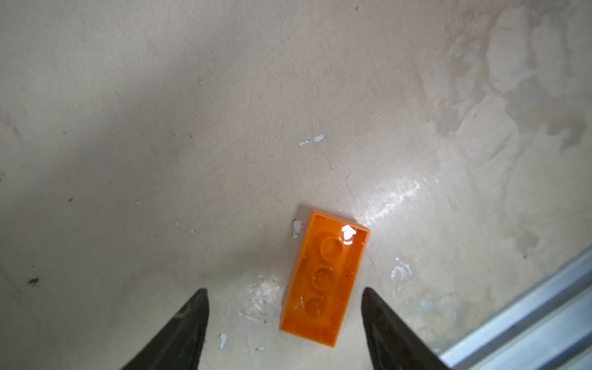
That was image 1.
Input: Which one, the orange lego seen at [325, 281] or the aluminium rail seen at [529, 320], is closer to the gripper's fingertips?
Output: the orange lego
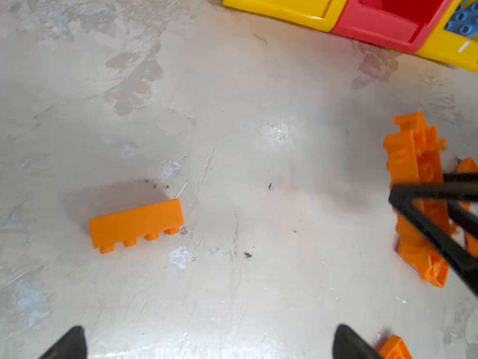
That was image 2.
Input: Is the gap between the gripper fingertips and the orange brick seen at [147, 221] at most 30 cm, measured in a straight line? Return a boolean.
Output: true
